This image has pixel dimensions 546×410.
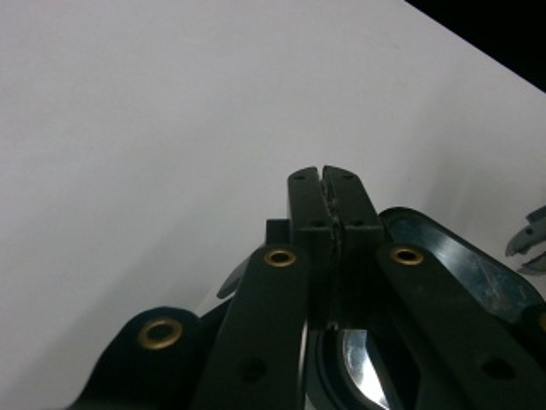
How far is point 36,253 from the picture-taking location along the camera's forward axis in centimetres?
17.2

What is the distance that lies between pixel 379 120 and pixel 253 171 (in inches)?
5.15

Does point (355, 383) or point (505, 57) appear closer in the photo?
point (355, 383)

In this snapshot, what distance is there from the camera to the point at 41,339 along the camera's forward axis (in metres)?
0.156

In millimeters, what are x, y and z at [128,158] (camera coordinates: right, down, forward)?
(-80, -26, 212)

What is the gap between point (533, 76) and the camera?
479 millimetres

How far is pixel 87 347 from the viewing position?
159 millimetres

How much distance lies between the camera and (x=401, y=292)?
6.5 cm

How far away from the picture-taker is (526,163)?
337 mm

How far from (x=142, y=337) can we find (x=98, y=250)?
13.7 cm

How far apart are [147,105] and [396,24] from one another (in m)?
0.309

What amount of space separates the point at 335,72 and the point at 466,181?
0.144m

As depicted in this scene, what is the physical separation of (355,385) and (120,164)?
0.560 feet

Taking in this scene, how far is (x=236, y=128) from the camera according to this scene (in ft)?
0.812

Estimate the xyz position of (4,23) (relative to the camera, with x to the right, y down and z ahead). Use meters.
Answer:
(-0.165, -0.112, 0.236)

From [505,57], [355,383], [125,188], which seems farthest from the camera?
[505,57]

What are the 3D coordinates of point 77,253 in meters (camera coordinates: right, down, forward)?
(-0.091, 0.023, 0.177)

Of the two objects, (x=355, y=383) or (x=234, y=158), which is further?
(x=234, y=158)

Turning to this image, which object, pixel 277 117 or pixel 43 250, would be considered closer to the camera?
pixel 43 250

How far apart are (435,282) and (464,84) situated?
38.6 centimetres

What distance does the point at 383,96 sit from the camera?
1.050 feet

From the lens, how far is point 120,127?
0.221 metres

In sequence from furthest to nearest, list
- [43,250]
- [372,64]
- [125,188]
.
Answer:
[372,64] > [125,188] > [43,250]
